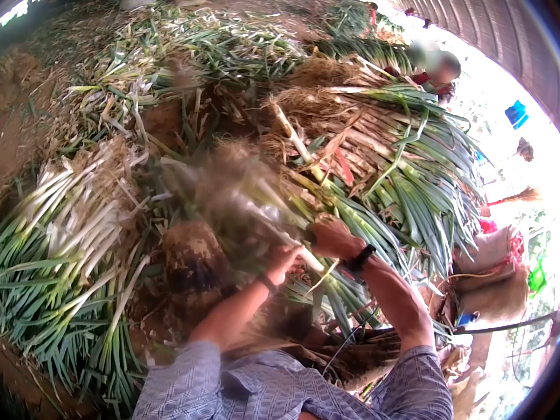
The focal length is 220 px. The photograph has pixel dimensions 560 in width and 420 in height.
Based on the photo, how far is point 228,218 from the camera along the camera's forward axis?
0.810 metres

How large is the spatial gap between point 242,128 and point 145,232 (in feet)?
2.357

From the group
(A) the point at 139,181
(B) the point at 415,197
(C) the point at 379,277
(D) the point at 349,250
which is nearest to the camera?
(C) the point at 379,277

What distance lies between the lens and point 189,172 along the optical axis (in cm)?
82.0

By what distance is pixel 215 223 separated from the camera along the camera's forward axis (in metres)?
0.802

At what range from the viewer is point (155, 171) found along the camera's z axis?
783 mm

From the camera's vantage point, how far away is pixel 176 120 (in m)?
0.975

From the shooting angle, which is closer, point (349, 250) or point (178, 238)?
point (178, 238)

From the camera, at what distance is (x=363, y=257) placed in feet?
1.307

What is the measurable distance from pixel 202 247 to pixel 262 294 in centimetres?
17.4

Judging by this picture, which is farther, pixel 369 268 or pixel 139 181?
pixel 139 181

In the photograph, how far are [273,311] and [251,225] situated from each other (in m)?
0.382

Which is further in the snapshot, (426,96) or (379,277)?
(426,96)

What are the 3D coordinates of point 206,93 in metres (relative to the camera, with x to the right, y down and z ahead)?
(-0.413, -0.669, 1.053)

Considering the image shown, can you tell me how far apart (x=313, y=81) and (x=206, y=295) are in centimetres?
82.2

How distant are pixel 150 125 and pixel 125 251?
2.166 ft

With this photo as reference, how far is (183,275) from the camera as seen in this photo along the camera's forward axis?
360 millimetres

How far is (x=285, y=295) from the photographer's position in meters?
0.819

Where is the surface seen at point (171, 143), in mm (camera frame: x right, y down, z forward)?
(-505, -312, 879)

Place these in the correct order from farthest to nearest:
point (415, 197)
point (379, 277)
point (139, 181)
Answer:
point (139, 181)
point (415, 197)
point (379, 277)

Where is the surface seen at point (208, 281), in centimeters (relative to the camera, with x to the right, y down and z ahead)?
(-13.7, 14.1, 38.6)

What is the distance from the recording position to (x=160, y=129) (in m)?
0.909

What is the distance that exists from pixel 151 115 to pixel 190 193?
55.7 cm
